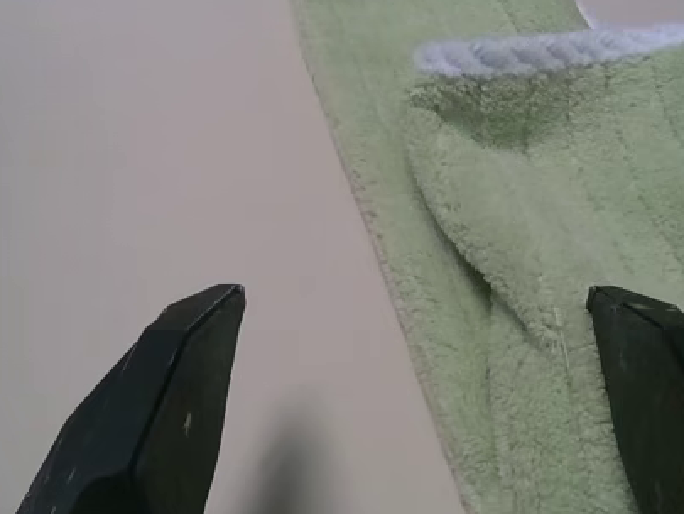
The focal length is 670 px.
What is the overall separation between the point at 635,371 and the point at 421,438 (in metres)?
0.057

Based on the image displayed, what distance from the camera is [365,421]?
149mm

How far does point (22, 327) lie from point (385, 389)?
0.088 m

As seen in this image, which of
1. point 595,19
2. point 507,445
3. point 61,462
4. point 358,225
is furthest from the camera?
point 595,19

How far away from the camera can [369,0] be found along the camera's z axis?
0.822 ft

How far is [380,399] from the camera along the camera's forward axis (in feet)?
0.501

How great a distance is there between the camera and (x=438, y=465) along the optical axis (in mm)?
144

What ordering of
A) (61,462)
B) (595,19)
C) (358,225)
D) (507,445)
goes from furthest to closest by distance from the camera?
(595,19), (358,225), (507,445), (61,462)

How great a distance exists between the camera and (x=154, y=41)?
23.7 centimetres

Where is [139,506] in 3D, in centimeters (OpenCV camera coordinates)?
(-2.3, 2.9, 7.7)

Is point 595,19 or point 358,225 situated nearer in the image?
point 358,225

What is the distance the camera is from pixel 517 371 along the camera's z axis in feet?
0.464

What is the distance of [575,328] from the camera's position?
0.136m

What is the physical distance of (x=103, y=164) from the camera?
0.196 meters

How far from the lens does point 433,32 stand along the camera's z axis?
235 millimetres

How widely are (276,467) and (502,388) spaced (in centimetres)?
5.1

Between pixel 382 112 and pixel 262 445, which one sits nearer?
pixel 262 445

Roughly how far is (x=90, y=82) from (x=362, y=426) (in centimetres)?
14.9

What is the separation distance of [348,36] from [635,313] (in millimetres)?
165

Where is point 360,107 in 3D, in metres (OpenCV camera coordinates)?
(0.006, -0.048, 0.212)

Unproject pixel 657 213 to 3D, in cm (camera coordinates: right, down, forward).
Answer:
(7.3, -1.0, 15.2)

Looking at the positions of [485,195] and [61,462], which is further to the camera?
[485,195]
